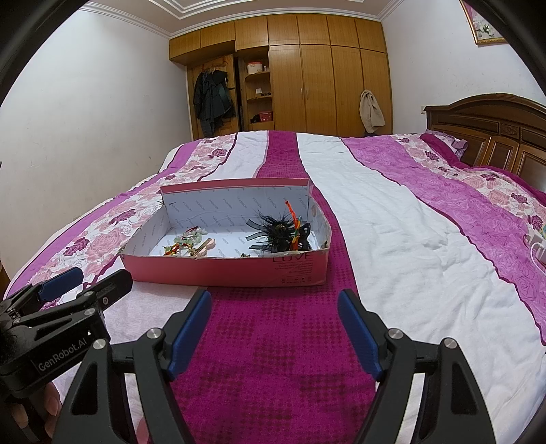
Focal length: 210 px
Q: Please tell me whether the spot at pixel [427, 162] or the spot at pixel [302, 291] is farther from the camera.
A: spot at pixel [427, 162]
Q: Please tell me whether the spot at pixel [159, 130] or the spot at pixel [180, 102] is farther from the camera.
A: spot at pixel [180, 102]
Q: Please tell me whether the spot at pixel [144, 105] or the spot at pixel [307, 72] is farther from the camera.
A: spot at pixel [307, 72]
